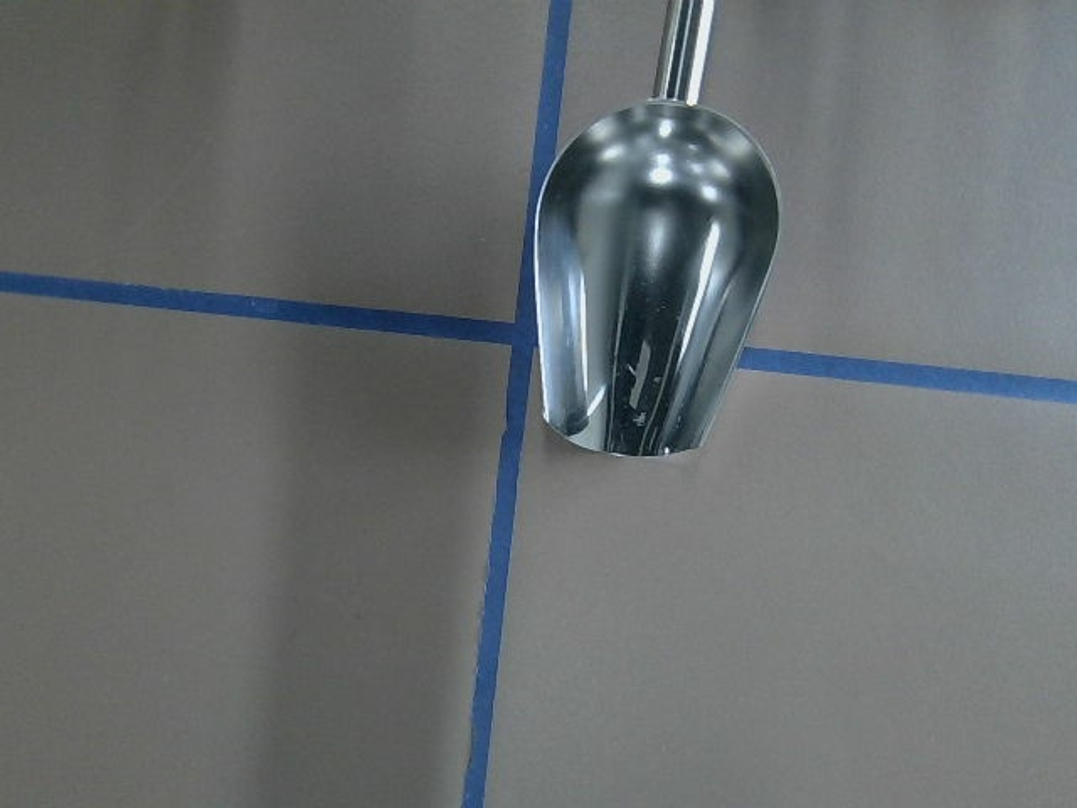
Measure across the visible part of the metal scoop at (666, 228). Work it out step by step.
True size ~ 9.6 cm
Opposite edges: (535, 228), (778, 228)
Size in the image = 778 - 535 = 243 px
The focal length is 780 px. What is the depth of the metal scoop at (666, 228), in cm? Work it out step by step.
Depth = focal length * true size / size in the image = 780 * 9.6 / 243 = 30.8 cm
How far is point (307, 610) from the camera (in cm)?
36.5
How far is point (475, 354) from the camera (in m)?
0.357
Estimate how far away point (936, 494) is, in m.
0.346
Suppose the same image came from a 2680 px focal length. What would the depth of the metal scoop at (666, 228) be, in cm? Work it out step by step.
Depth = focal length * true size / size in the image = 2680 * 9.6 / 243 = 105.9 cm
